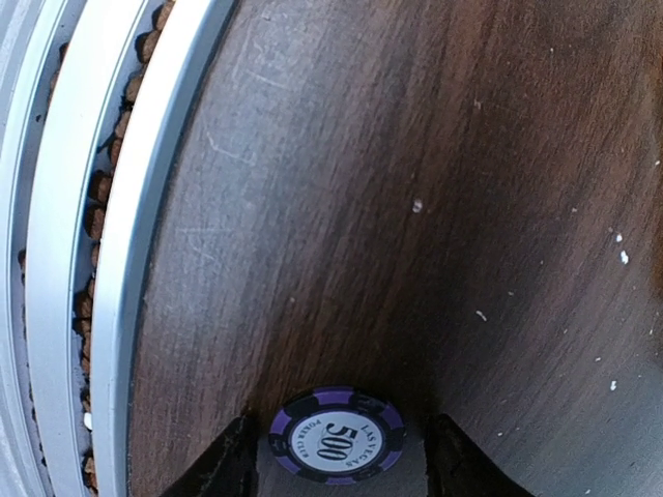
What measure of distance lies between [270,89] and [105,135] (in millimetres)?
46

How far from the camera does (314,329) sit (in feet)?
0.280

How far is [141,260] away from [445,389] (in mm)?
90

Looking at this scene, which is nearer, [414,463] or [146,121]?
[146,121]

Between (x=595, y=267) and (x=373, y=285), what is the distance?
6.6 centimetres

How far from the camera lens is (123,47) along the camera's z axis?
0.068 metres

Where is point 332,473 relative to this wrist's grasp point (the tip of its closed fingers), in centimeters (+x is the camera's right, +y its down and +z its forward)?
(-0.3, 1.6, 0.1)

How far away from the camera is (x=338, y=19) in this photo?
2.69 inches

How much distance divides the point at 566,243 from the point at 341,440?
0.083m

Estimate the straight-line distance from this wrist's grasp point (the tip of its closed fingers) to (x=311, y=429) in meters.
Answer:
0.010

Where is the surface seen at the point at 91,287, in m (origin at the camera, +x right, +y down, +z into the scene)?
(-0.074, 0.012, 0.088)

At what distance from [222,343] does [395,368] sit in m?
0.046

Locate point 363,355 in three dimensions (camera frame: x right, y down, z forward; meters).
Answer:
(0.007, 0.028, 0.087)

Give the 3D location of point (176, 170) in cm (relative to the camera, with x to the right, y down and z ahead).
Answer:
(-3.8, -1.8, 7.6)

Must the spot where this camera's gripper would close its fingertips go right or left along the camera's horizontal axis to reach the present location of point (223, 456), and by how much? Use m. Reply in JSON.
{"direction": "left", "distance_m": 0.028}

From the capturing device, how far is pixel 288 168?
7.6 centimetres

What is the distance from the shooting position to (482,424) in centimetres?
9.4

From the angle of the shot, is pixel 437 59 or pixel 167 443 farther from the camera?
pixel 167 443

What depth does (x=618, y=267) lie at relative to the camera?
0.083 m

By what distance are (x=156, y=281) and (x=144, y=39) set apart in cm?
6.3

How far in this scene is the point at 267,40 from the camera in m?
0.069

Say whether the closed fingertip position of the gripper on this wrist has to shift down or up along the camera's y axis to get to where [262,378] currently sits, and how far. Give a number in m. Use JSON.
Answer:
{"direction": "up", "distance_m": 0.019}

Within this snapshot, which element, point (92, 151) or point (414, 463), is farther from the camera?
point (414, 463)

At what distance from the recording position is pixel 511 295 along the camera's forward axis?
8.4cm

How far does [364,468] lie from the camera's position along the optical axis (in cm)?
9.3
